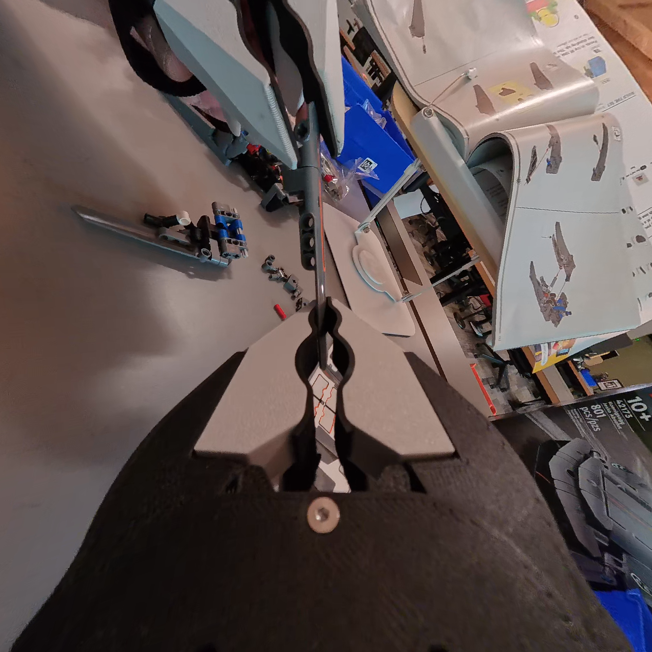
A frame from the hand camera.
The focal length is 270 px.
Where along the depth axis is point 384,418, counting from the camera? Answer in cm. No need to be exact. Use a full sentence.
The range from the camera to point 384,418 is 7 centimeters.
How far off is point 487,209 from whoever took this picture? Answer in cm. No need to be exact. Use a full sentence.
The camera sees point 487,209 at a depth of 29 centimeters.
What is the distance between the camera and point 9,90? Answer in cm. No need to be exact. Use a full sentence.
Along the camera's viewing axis, point 9,90 is 18 centimeters out.
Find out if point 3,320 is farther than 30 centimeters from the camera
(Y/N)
N.
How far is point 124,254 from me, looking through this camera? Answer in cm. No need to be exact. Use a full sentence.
The depth at point 124,254 is 19 centimeters.
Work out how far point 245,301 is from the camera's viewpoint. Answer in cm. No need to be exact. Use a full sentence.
Relative to the camera, point 245,301 sits at a depth of 24 centimeters.
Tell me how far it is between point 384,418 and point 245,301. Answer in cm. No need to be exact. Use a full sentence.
Point 384,418 and point 245,301 sit about 20 centimeters from each other.
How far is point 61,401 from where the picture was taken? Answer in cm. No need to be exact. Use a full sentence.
The estimated depth of point 61,401 from the camera is 13 centimeters.
